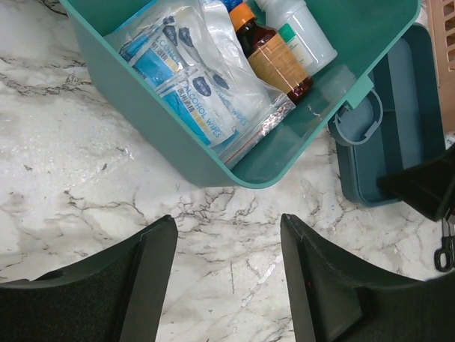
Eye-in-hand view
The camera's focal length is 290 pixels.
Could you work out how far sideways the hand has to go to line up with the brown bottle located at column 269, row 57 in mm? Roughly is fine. 34 mm to the right.
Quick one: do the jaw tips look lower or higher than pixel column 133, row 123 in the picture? Lower.
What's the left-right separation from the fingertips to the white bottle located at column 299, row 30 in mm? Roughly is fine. 64 mm to the right.
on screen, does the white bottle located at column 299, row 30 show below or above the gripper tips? Above.
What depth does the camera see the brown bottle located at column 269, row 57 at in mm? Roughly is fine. Approximately 265 mm.
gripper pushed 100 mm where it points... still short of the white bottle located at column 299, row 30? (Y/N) Y.
